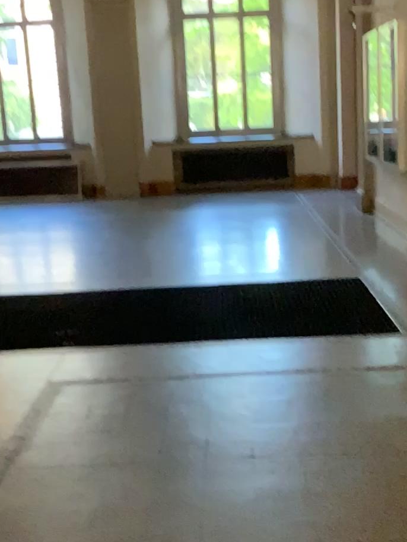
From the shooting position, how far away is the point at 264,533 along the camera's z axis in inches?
127

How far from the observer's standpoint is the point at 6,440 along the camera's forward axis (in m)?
4.29

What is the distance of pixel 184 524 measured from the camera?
3.34 metres

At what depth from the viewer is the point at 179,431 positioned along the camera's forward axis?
4.29m
